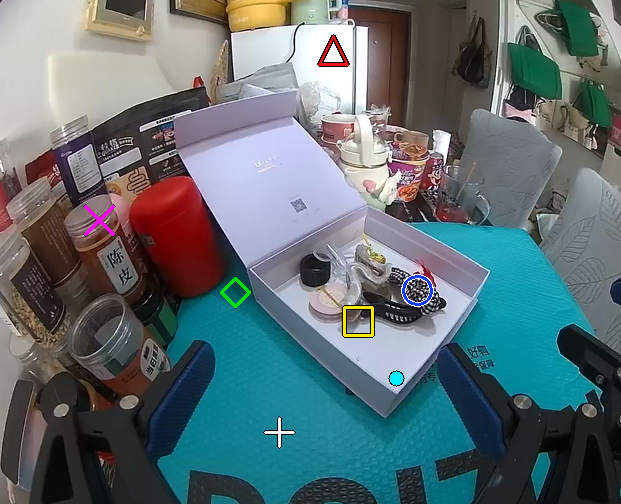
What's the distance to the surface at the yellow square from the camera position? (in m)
0.326 metres

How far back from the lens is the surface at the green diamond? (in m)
0.376 metres

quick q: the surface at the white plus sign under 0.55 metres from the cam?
yep

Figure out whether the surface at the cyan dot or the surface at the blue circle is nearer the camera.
the surface at the cyan dot

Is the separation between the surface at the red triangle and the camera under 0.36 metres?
nope

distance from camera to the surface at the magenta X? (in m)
0.210 metres

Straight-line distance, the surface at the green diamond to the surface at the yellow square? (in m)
0.173 metres

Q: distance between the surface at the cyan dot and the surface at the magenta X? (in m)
0.344 metres

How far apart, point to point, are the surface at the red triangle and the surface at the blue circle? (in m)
0.936 metres

